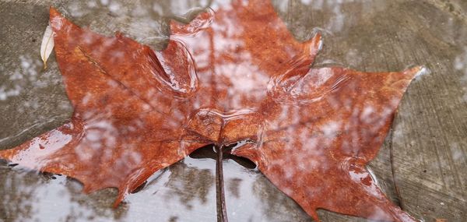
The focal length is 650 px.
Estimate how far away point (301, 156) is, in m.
0.267
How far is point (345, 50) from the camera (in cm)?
30.7
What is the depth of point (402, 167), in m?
0.281
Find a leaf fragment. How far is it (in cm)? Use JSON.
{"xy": [47, 44], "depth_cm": 30.2}
